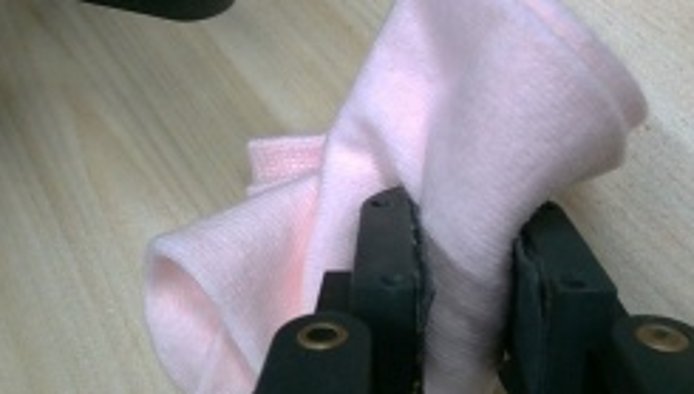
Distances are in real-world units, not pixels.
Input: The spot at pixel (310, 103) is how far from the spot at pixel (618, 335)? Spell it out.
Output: ten centimetres
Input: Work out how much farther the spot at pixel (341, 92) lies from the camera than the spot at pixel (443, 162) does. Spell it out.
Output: six centimetres
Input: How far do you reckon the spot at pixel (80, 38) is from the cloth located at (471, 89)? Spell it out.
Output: fourteen centimetres
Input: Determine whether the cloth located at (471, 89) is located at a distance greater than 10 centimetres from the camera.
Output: no
